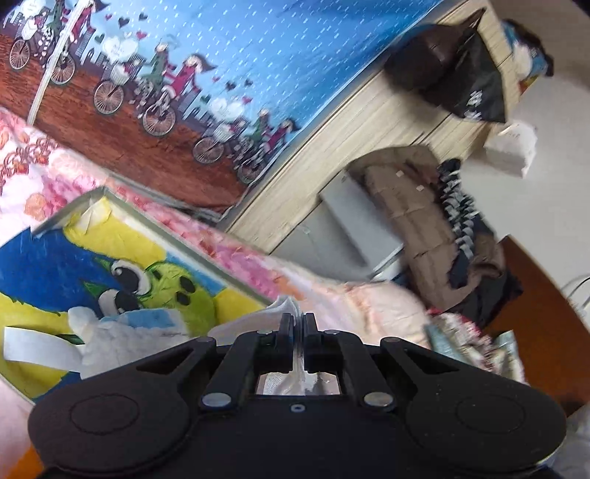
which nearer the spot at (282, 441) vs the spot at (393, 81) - the spot at (282, 441)
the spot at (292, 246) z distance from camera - 1.082 meters
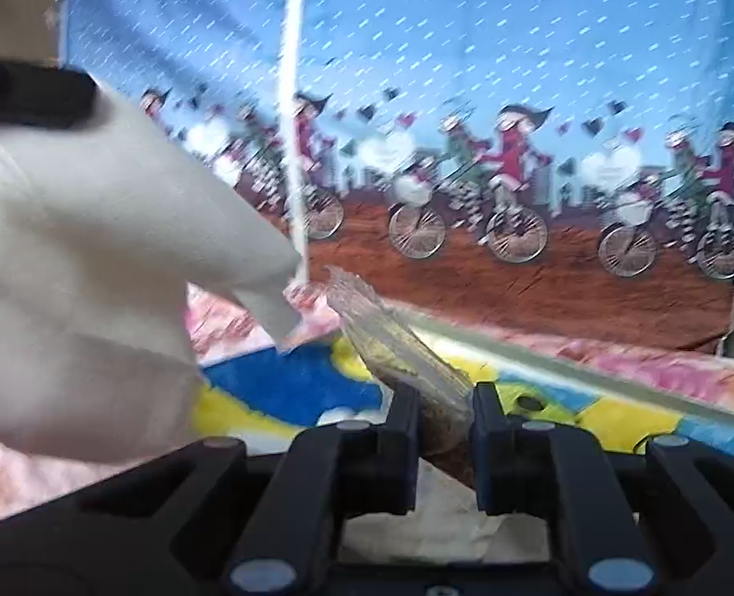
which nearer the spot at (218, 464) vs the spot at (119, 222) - the spot at (218, 464)
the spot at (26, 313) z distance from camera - 0.159 meters
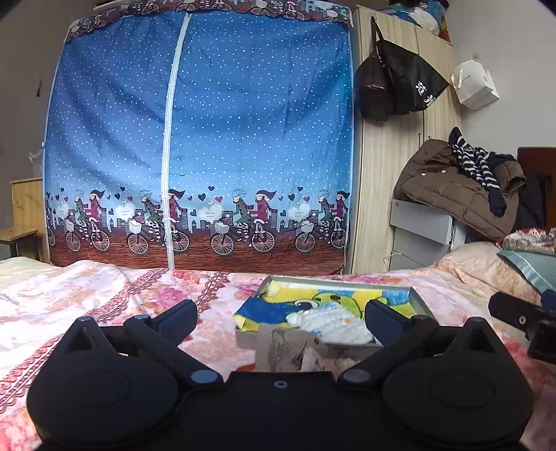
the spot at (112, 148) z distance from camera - 0.917 meters
